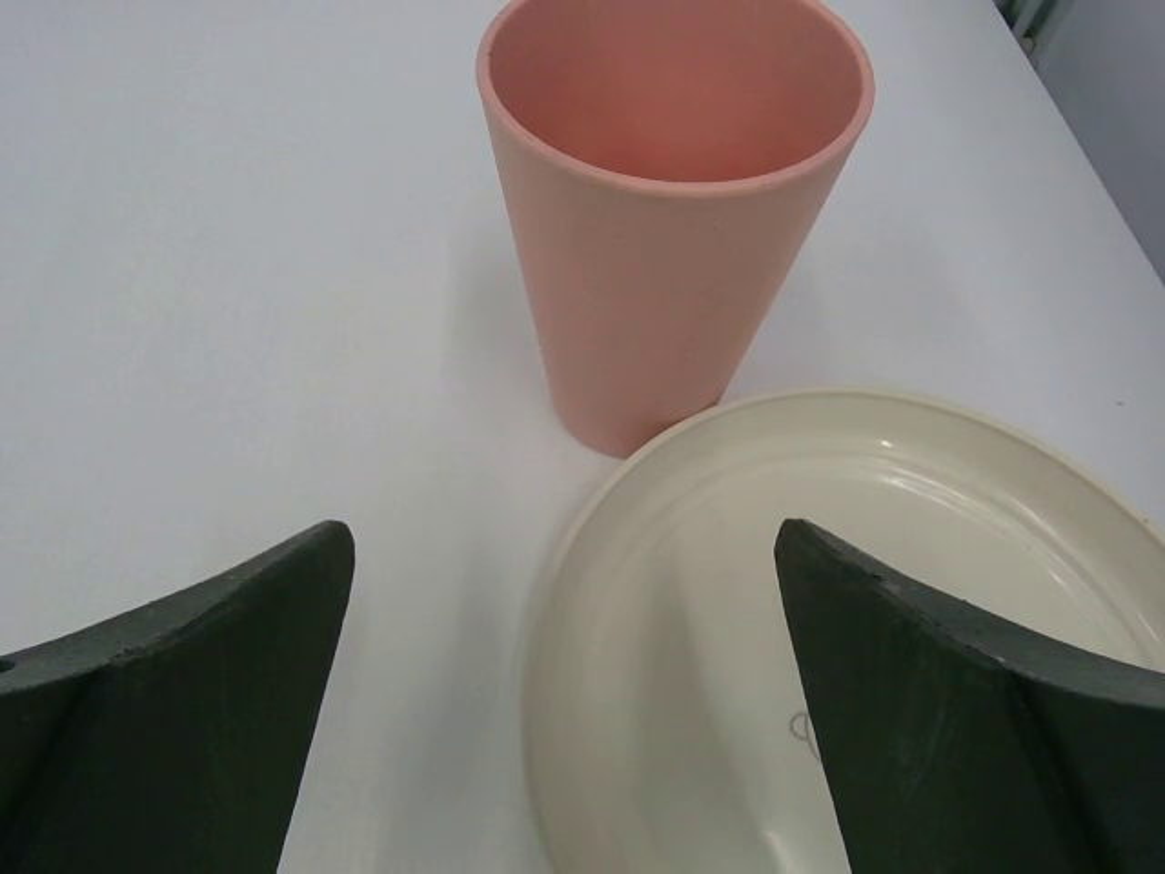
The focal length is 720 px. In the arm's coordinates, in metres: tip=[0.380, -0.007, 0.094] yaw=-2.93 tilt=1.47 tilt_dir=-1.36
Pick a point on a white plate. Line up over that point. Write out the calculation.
White plate: at (674, 763)
Where the gripper would land: (567, 657)
Offset right in the picture ≈ 0.029 m
Offset up in the picture ≈ -0.030 m
Picture right, in the arm's axes = (cos(yaw), sin(yaw)) = (cos(-2.93), sin(-2.93)) = (-0.978, -0.210)
Picture up, in the arm's axes = (-sin(yaw), cos(yaw)) = (0.210, -0.978)
Move = offset right * picture right + offset up * picture up = 0.029 * (-0.978, -0.210) + (-0.030) * (0.210, -0.978) = (-0.035, 0.023) m
Goal = tip + move = (0.380, -0.007) + (-0.035, 0.023) = (0.345, 0.016) m
Distance to move = sqrt((-0.035)^2 + 0.023^2) = 0.042 m
Lined up before the move (within 0.02 m)? 0.042 >= 0.02, so no
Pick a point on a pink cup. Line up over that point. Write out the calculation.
Pink cup: at (674, 137)
Where the gripper would land: (567, 657)
Offset right in the picture ≈ 0.030 m
Offset up in the picture ≈ 0.127 m
Picture right, in the arm's axes = (cos(yaw), sin(yaw)) = (cos(-2.93), sin(-2.93)) = (-0.978, -0.210)
Picture up, in the arm's axes = (-sin(yaw), cos(yaw)) = (0.210, -0.978)
Move = offset right * picture right + offset up * picture up = 0.030 * (-0.978, -0.210) + 0.127 * (0.210, -0.978) = (-0.003, -0.131) m
Goal = tip + move = (0.380, -0.007) + (-0.003, -0.131) = (0.377, -0.138) m
Distance to move = sqrt((-0.003)^2 + (-0.131)^2) = 0.131 m
Lined up before the move (within 0.02 m)? 0.131 >= 0.02, so no
